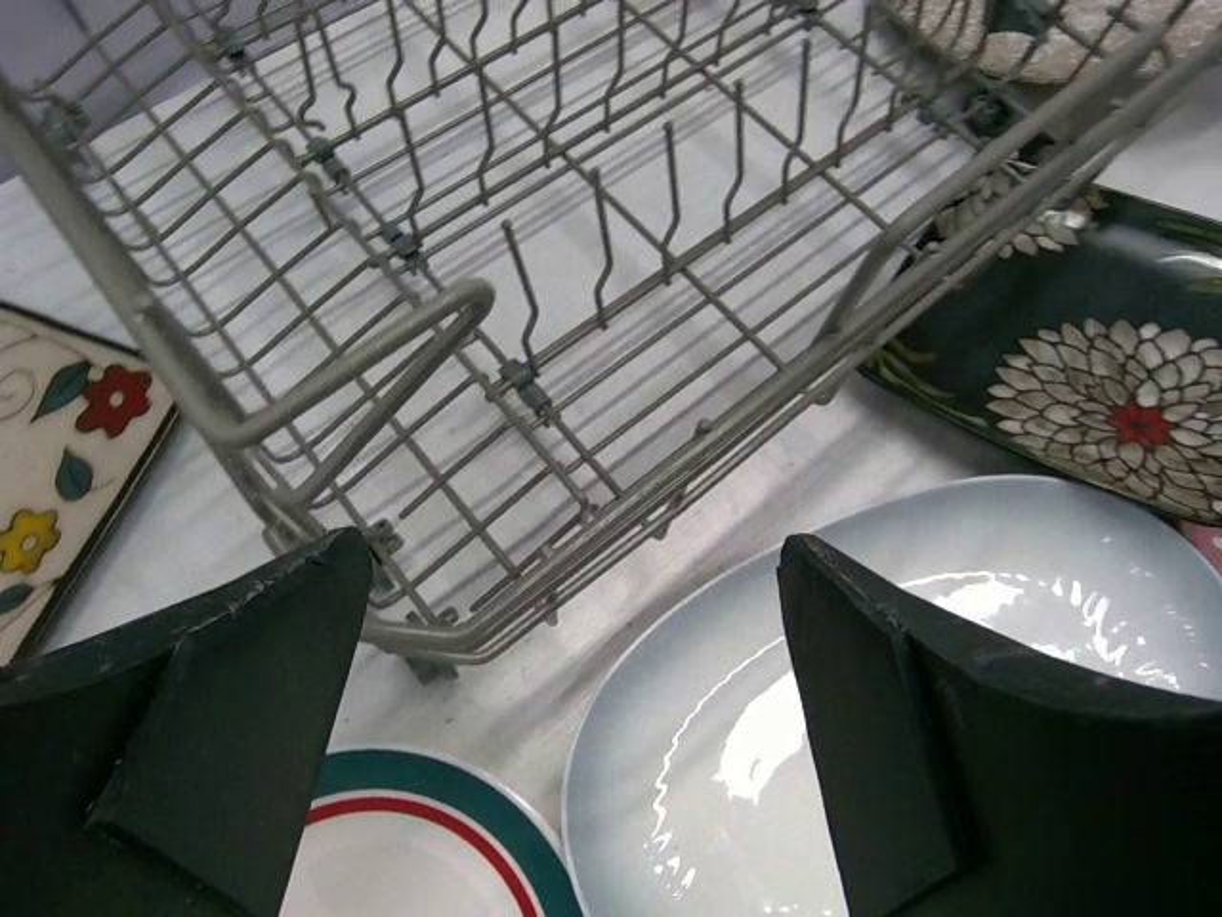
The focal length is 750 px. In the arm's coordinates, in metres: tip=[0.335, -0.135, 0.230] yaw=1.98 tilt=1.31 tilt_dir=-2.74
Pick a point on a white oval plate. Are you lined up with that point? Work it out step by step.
White oval plate: pixel (694, 807)
Spot straight below the gripper: (576, 697)
Offset right in the image ~ 0.051 m
Offset up in the image ~ -0.047 m
Image right, in the arm's axes = (cos(yaw), sin(yaw)) = (cos(1.98), sin(1.98)) = (-0.398, 0.917)
Image up, in the arm's axes = (-sin(yaw), cos(yaw)) = (-0.917, -0.398)
Move = offset right * image right + offset up * image up = 0.051 * (-0.398, 0.917) + (-0.047) * (-0.917, -0.398) = (0.023, 0.065) m
New position = tip + move = (0.335, -0.135) + (0.023, 0.065) = (0.358, -0.070) m
Distance to move = sqrt(0.023**2 + 0.065**2) = 0.069 m
Lined up (within 0.02 m)? 0.069 >= 0.02, so no
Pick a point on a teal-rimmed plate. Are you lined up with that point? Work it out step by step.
Teal-rimmed plate: pixel (413, 831)
Spot straight below the gripper: (576, 697)
Offset right in the image ~ -0.069 m
Offset up in the image ~ -0.058 m
Image right, in the arm's axes = (cos(yaw), sin(yaw)) = (cos(1.98), sin(1.98)) = (-0.398, 0.917)
Image up, in the arm's axes = (-sin(yaw), cos(yaw)) = (-0.917, -0.398)
Move = offset right * image right + offset up * image up = -0.069 * (-0.398, 0.917) + (-0.058) * (-0.917, -0.398) = (0.081, -0.040) m
New position = tip + move = (0.335, -0.135) + (0.081, -0.040) = (0.416, -0.175) m
Distance to move = sqrt(0.081**2 + (-0.040)**2) = 0.090 m
Lined up (within 0.02 m)? 0.090 >= 0.02, so no
